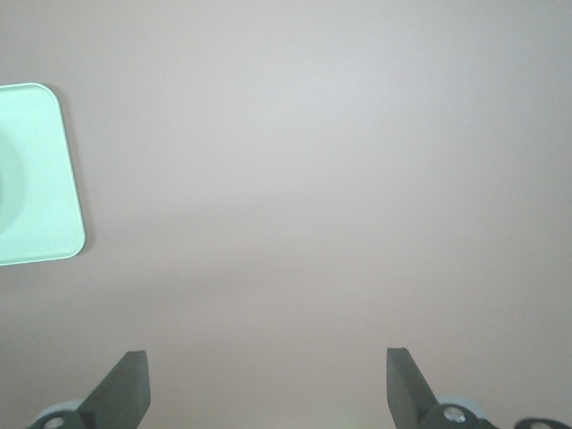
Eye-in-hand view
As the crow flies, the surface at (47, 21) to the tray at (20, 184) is 24.3 cm.
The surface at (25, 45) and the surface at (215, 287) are 45.2 cm apart.
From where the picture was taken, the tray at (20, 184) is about 62.4 cm away.
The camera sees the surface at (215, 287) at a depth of 65.9 cm.
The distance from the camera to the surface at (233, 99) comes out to 60.0 cm.
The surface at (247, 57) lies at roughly 58.8 cm from the camera.
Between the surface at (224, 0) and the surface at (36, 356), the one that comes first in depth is the surface at (224, 0).
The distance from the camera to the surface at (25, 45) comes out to 58.5 cm.
